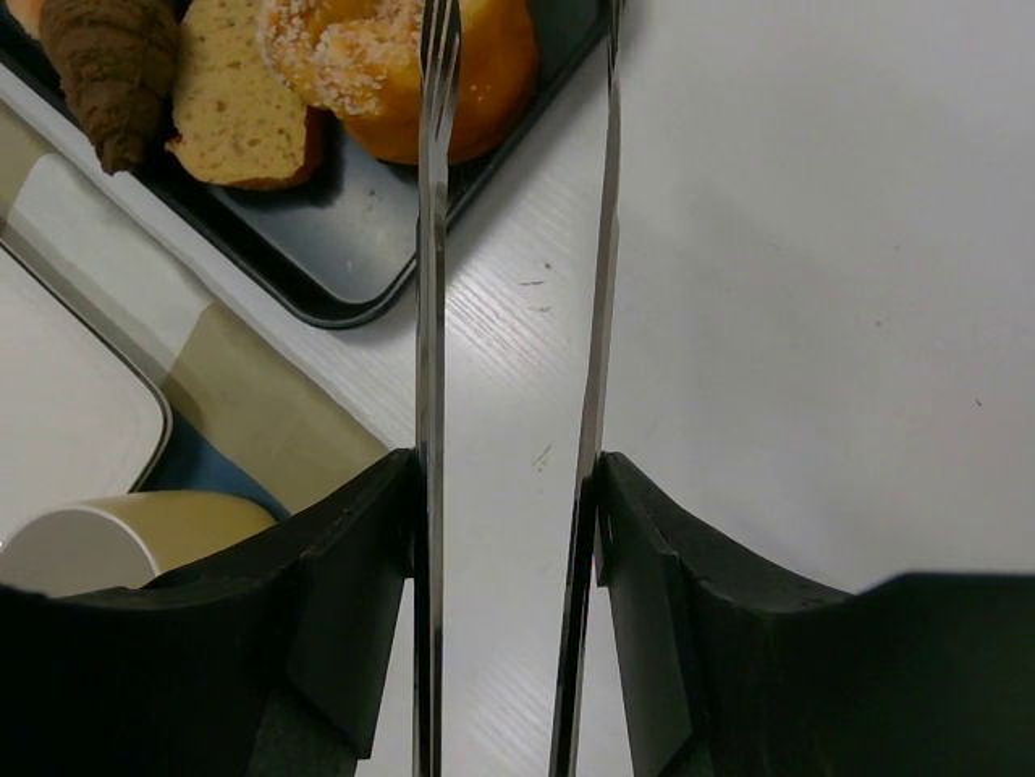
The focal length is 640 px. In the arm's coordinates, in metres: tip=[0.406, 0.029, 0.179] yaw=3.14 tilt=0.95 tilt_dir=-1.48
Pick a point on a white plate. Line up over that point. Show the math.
White plate: pixel (84, 424)
Going straight down, the gripper lands at: (566, 446)
Offset right in the image ≈ -0.250 m
Offset up in the image ≈ 0.010 m
Image right, in the arm's axes = (cos(yaw), sin(yaw)) = (cos(3.14), sin(3.14)) = (-1.000, 0.002)
Image up, in the arm's axes = (-sin(yaw), cos(yaw)) = (-0.002, -1.000)
Move = offset right × image right + offset up × image up = -0.250 × (-1.000, 0.002) + 0.010 × (-0.002, -1.000) = (0.250, -0.011) m
Target = tip + move = (0.406, 0.029) + (0.250, -0.011) = (0.656, 0.018) m
Distance to move = √(0.250² + (-0.011)²) = 0.250 m
Already lined up (within 0.02 m)? 0.250 ≥ 0.02, so no
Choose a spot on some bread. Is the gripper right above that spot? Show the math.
Bread: pixel (249, 136)
Going straight down, the gripper lands at: (566, 446)
Offset right in the image ≈ -0.159 m
Offset up in the image ≈ 0.156 m
Image right, in the arm's axes = (cos(yaw), sin(yaw)) = (cos(3.14), sin(3.14)) = (-1.000, 0.002)
Image up, in the arm's axes = (-sin(yaw), cos(yaw)) = (-0.002, -1.000)
Move = offset right × image right + offset up × image up = -0.159 × (-1.000, 0.002) + 0.156 × (-0.002, -1.000) = (0.159, -0.156) m
Target = tip + move = (0.406, 0.029) + (0.159, -0.156) = (0.565, -0.127) m
Distance to move = √(0.159² + (-0.156)²) = 0.223 m
Lined up (within 0.02 m)? 0.223 ≥ 0.02, so no
